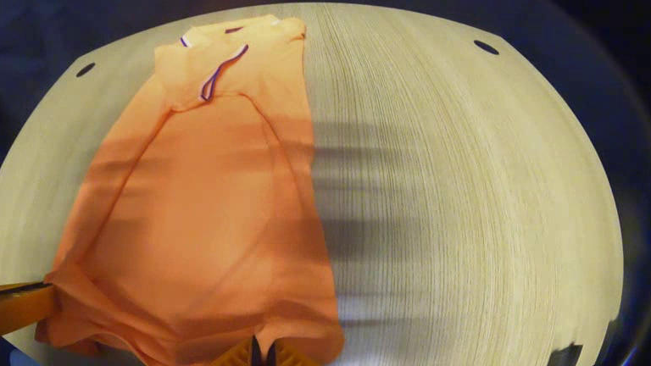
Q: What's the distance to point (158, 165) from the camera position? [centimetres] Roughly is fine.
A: roughly 21 centimetres
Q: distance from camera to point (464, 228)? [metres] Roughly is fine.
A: roughly 0.19 metres
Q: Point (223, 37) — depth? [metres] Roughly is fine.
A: roughly 0.35 metres
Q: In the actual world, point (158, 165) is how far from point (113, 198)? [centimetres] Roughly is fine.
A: roughly 5 centimetres
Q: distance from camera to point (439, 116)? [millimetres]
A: roughly 259 millimetres
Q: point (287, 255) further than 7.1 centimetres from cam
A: yes
